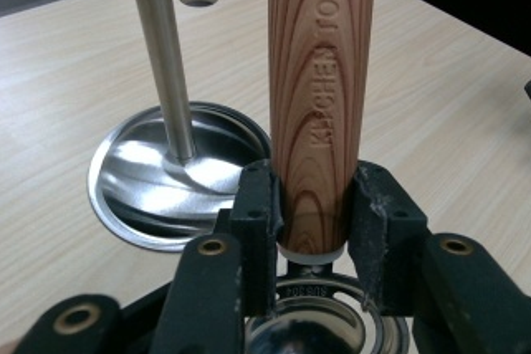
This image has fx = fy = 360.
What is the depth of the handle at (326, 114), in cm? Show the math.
Actual span ≈ 2.3 cm
Opposite edges: (270, 114), (361, 114)
Span in pixels = 361 - 270 = 91 px
Distance = focal length · actual span / span in pixels = 360 · 2.3 / 91 = 9.1 cm
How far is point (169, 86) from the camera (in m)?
0.23
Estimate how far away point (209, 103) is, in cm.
30.7
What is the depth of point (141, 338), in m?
0.07
